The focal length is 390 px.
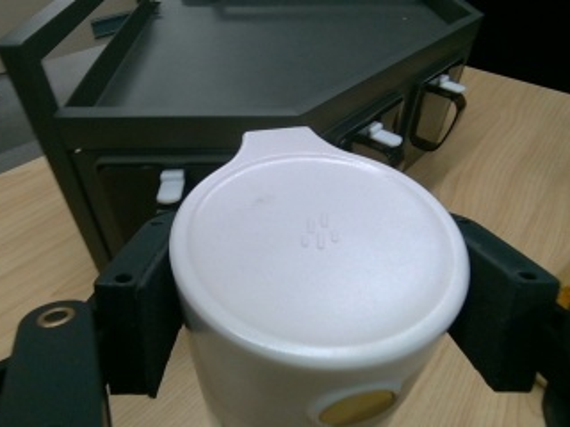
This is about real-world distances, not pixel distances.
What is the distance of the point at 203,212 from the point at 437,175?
418 millimetres

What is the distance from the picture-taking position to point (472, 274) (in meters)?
0.083

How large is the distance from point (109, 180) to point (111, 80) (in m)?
0.123

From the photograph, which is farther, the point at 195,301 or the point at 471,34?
the point at 471,34

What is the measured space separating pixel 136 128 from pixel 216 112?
48mm

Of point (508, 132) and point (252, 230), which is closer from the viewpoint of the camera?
point (252, 230)

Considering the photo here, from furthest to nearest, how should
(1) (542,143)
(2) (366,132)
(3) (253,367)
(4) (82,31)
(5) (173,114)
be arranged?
(4) (82,31)
(1) (542,143)
(2) (366,132)
(5) (173,114)
(3) (253,367)

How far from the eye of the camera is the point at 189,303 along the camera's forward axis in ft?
0.224

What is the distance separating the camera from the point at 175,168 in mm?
234

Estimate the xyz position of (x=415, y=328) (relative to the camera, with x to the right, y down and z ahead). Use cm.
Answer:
(2.2, 1.9, 6.6)

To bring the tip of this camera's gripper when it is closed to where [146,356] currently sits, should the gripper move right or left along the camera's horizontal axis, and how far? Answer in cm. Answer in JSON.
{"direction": "left", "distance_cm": 3.0}

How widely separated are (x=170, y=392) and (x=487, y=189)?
1.248ft

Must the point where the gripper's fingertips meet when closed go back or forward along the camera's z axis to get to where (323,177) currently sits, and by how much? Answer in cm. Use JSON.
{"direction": "back", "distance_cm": 2.0}

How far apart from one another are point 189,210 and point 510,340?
6.8 cm

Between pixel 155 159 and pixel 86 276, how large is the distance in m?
0.154

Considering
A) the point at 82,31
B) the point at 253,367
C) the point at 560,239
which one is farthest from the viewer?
the point at 82,31

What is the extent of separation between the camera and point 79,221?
0.864 ft

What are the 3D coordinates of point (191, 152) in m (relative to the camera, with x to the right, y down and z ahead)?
(-0.057, -0.038, 0.234)

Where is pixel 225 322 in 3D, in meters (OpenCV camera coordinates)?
(-0.010, 0.018, 0.064)

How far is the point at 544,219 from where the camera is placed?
0.403 metres

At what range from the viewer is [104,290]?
67mm

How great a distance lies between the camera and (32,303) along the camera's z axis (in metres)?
0.298

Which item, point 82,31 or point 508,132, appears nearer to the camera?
point 508,132

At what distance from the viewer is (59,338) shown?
0.060m

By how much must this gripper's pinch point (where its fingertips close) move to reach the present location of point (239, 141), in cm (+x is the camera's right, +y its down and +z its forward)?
(-3.1, -5.1, 11.9)

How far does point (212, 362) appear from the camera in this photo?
0.074 meters

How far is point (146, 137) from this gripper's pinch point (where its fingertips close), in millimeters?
150
